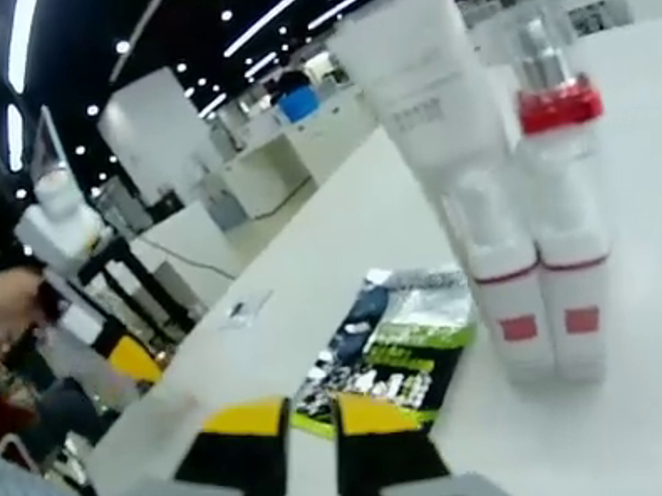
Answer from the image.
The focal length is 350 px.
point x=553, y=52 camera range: 10cm.
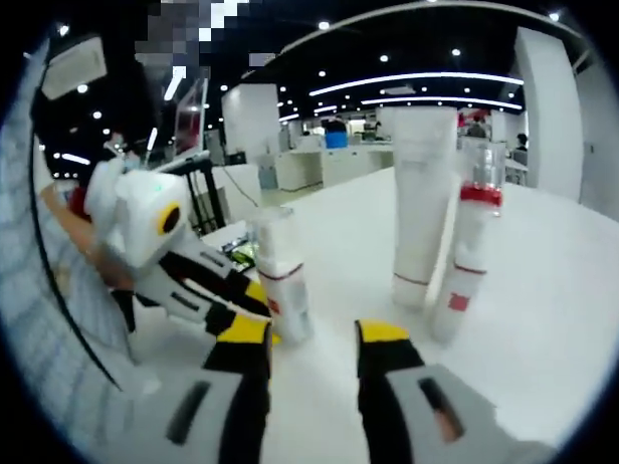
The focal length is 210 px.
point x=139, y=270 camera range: 12cm.
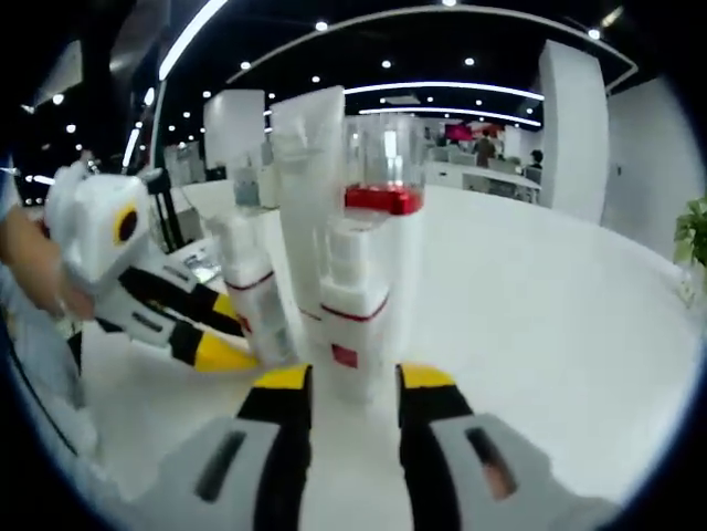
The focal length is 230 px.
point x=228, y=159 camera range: 324cm.
